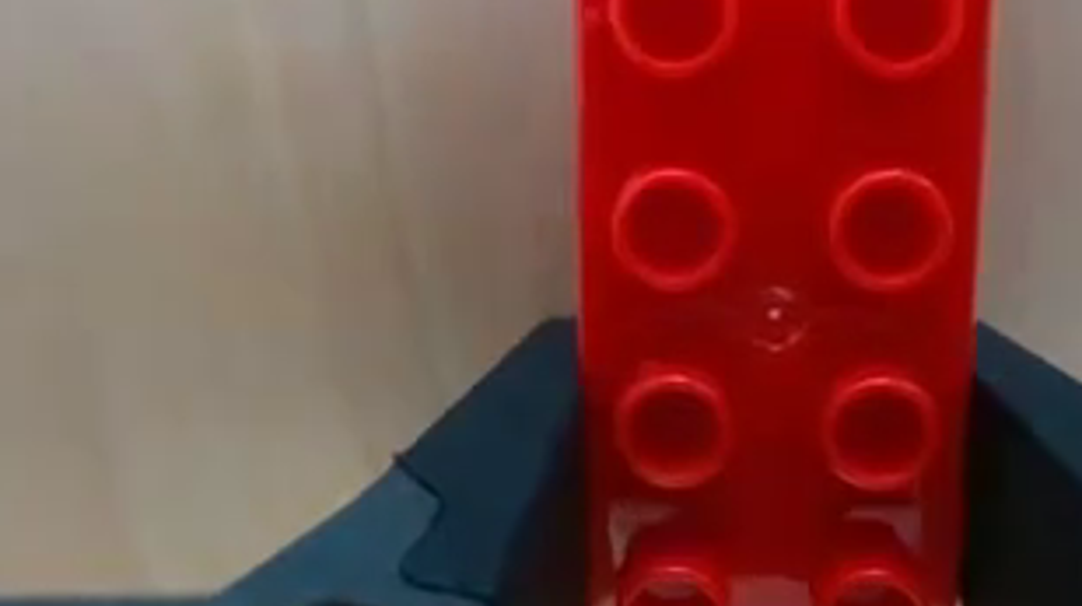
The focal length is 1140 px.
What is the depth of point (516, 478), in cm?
7.3
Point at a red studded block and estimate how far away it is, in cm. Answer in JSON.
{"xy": [786, 22], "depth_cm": 8.3}
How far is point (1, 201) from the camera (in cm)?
11.0
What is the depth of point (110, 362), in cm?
11.4
